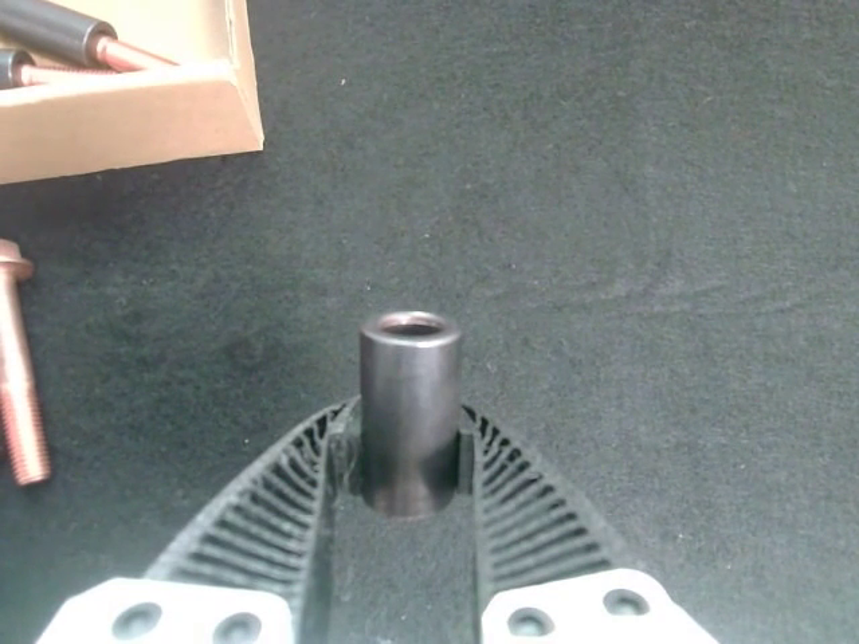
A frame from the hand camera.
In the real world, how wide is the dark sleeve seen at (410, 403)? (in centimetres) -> 1.8 cm or so.
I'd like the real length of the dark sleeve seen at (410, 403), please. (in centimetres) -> Looks like 4.0 cm.
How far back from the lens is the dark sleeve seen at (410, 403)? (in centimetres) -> 11.3 cm or so.
